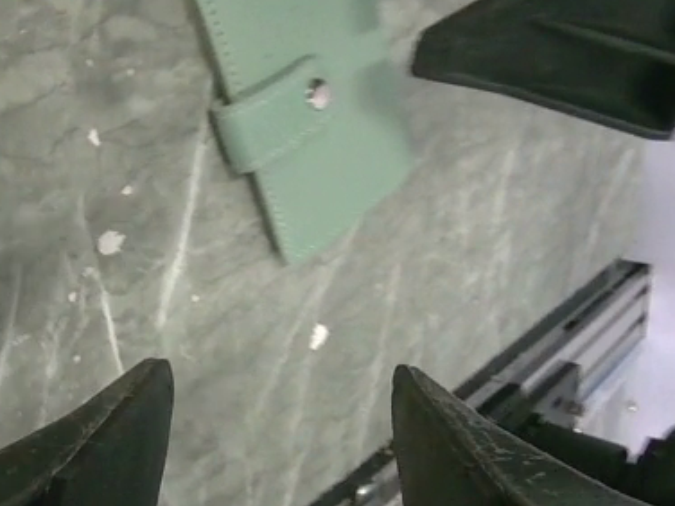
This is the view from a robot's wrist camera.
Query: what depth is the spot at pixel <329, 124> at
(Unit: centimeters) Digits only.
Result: 23.8
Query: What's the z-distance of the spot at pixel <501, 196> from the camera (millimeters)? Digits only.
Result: 390
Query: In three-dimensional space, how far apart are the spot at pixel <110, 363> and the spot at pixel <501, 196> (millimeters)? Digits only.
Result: 254
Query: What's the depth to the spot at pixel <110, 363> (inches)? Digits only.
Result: 7.8
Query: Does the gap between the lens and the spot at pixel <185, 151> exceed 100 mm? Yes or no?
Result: yes
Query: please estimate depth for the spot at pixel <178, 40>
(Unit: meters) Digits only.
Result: 0.201
